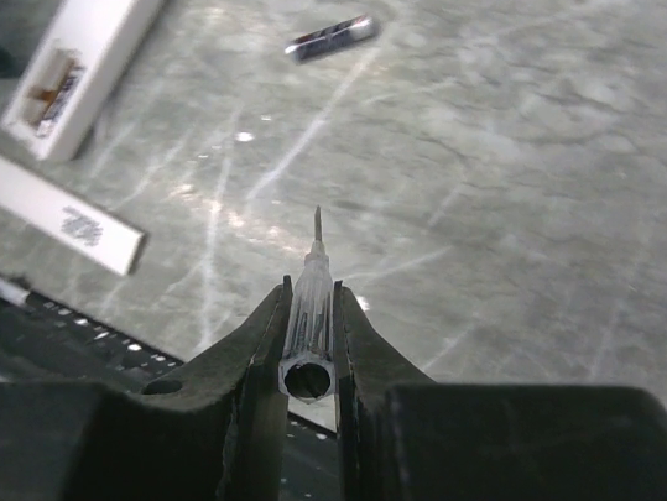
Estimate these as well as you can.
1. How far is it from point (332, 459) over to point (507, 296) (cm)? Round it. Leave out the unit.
13
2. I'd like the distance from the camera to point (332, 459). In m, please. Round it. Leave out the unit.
0.27
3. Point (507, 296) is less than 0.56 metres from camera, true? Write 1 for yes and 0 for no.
1
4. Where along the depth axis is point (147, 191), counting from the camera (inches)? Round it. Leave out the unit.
11
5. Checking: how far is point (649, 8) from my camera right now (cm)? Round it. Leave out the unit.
21
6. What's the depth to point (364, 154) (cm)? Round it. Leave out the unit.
24
